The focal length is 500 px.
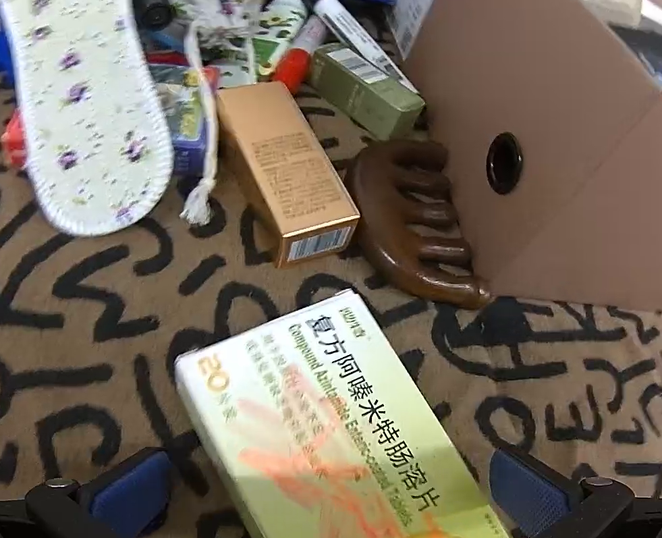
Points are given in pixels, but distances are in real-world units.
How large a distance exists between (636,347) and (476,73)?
0.16 meters

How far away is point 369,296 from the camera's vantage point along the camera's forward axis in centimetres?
20.0

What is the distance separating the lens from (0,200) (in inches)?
6.90

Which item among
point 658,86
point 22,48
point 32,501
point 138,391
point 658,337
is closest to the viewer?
point 32,501

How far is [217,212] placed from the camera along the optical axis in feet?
0.66

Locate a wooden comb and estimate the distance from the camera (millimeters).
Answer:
(389,225), 209 millimeters

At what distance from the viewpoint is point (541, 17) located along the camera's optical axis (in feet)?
0.57

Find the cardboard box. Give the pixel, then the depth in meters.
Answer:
(617, 172), 0.149 meters

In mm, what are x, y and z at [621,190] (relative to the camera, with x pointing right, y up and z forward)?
(103, 31, 157)

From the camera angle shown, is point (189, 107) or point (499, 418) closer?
point (499, 418)

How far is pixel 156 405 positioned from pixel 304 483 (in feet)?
0.19

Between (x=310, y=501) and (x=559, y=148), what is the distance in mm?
147

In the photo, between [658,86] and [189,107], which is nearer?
[658,86]

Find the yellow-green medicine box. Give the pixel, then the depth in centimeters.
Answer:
(337, 455), 13.8 centimeters

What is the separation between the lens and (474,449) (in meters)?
0.17

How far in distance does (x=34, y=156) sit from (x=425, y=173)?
175mm

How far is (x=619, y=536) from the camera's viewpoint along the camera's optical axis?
2.99 inches

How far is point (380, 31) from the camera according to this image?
335 millimetres

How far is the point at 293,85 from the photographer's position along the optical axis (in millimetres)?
252

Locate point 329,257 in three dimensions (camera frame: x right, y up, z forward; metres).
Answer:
(-0.001, 0.005, 0.206)
